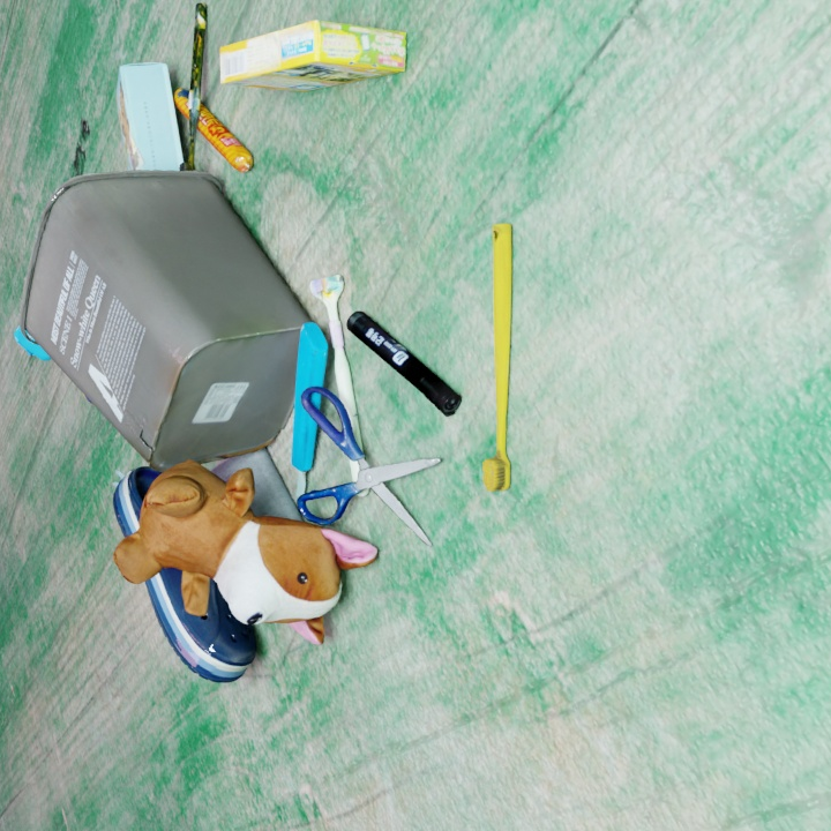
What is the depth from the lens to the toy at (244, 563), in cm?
89.9
